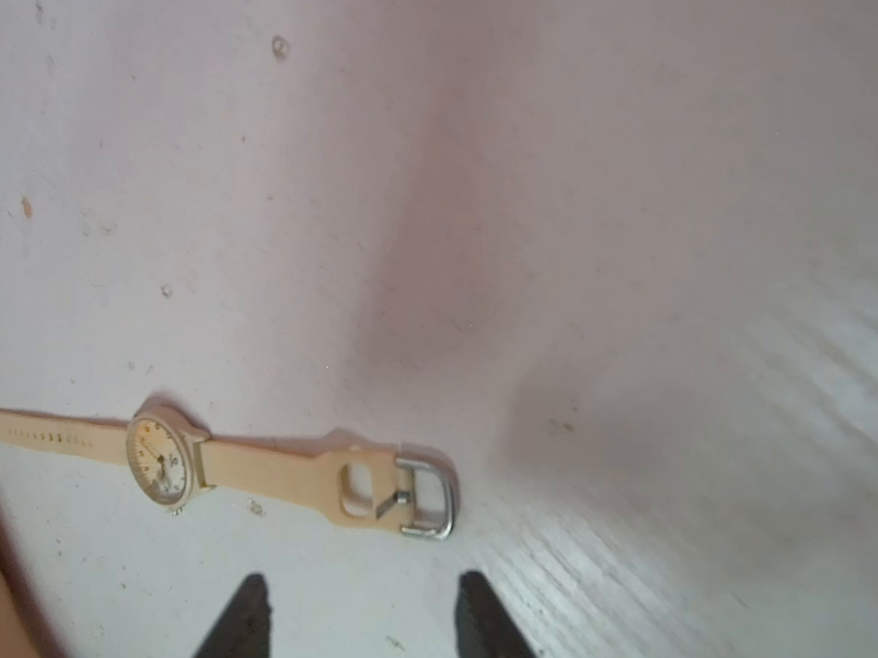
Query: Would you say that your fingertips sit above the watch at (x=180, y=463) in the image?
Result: no
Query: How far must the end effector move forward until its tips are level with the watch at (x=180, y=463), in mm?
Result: 65 mm
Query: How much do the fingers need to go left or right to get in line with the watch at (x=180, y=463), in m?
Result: 0.07 m to the left
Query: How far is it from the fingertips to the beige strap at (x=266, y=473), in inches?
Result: 3 in
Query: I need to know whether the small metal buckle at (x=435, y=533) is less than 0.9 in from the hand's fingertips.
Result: no
